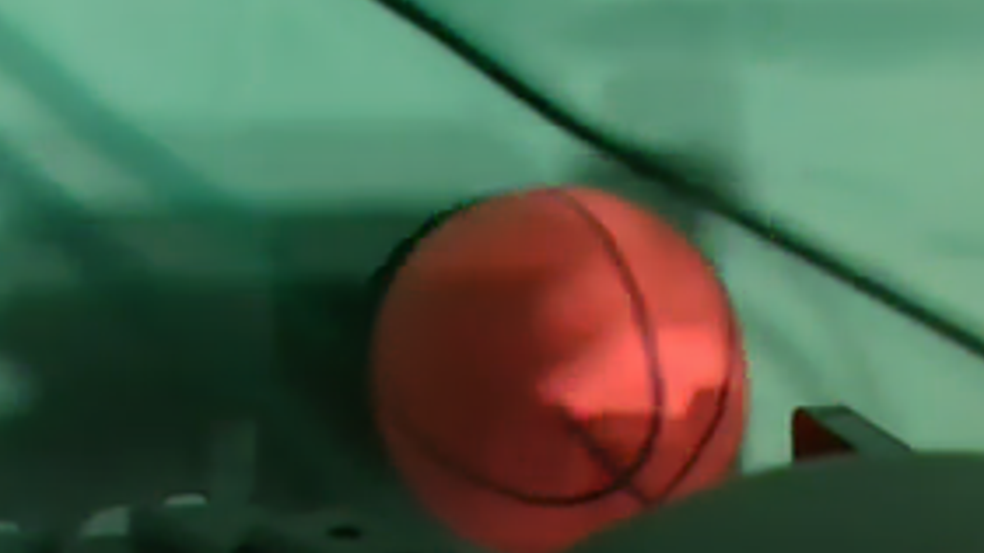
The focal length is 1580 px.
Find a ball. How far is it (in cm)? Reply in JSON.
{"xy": [562, 386], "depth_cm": 23.4}
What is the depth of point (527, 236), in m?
0.247
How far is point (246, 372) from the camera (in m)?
0.278
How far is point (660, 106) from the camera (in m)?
0.279
